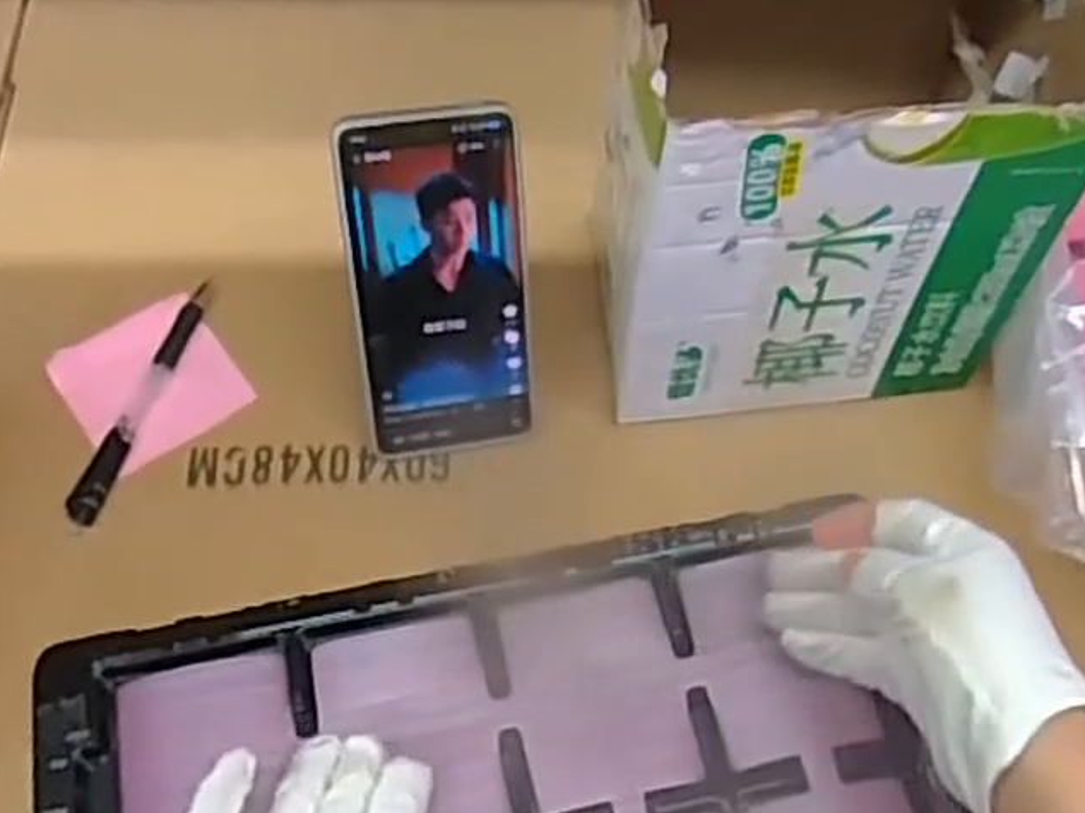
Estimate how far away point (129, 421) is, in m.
0.599
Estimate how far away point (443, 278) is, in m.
0.552
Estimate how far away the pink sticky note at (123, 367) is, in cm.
60.9
